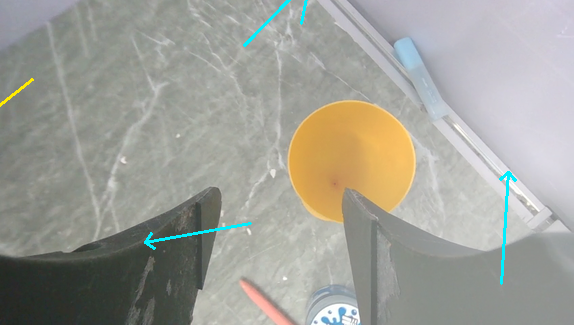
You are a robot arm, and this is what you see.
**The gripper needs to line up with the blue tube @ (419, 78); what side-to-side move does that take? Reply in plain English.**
Roughly 6.7 inches right.

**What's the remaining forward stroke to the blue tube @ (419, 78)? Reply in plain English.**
9.6 inches from the fingertips.

